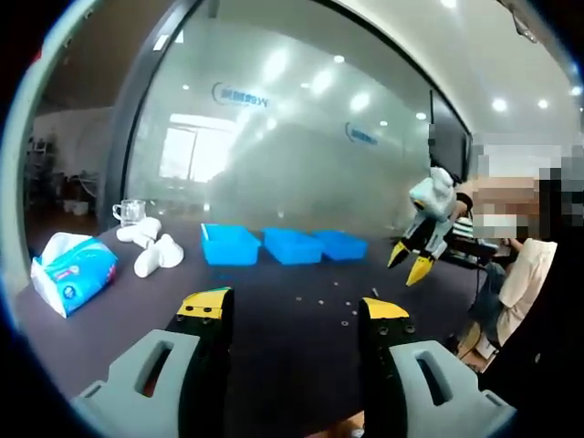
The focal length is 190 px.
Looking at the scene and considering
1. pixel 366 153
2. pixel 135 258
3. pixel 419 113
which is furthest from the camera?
pixel 419 113

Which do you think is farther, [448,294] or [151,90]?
[151,90]

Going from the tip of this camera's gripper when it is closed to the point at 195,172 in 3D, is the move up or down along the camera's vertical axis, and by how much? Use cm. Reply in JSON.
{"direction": "up", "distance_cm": 19.4}

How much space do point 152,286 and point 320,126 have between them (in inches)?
33.74

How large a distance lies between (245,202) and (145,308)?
0.593 meters

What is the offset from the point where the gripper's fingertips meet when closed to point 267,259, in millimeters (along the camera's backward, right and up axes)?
(-330, -70, -65)

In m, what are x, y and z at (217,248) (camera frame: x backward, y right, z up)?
(-0.357, -0.159, -0.073)

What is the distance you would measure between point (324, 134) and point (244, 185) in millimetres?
434

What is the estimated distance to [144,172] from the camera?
539 millimetres

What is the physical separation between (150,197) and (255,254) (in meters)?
0.507

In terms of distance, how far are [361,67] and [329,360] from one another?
1.293 meters

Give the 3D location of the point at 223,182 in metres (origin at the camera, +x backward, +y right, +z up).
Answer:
(-0.686, -0.281, 0.113)

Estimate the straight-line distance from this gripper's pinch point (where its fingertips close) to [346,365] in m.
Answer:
0.128

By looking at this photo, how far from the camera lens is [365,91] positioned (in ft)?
2.987

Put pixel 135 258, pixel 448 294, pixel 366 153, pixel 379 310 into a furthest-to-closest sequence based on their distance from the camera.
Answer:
pixel 366 153
pixel 448 294
pixel 135 258
pixel 379 310

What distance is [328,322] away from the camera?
235 mm

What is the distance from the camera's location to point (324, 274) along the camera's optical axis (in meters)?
0.415

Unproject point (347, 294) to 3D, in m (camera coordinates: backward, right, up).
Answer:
(-0.325, 0.091, -0.151)

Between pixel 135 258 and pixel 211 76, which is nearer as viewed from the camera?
pixel 135 258

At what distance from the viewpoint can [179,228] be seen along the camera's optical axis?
0.556m

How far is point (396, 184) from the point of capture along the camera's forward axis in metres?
1.123

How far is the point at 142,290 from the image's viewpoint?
19.8 cm

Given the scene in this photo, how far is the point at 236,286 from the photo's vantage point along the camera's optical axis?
11.78 inches

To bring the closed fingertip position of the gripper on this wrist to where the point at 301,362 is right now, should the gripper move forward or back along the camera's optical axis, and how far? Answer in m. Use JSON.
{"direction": "forward", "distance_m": 0.031}

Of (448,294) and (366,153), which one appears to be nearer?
(448,294)

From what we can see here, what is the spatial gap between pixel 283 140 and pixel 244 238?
1.518ft

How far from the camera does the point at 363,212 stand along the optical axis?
3.358ft
